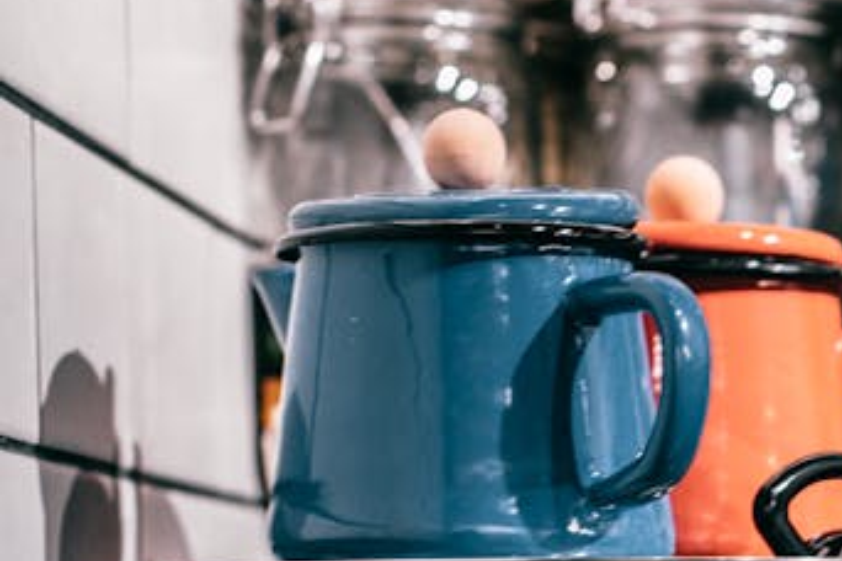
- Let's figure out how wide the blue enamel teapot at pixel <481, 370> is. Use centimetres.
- 11.4 cm
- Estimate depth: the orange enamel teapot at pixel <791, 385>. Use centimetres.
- 138.2 cm
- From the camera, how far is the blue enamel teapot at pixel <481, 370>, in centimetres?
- 128.1 cm
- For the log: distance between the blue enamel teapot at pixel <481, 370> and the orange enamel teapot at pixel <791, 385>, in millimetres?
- 129 mm
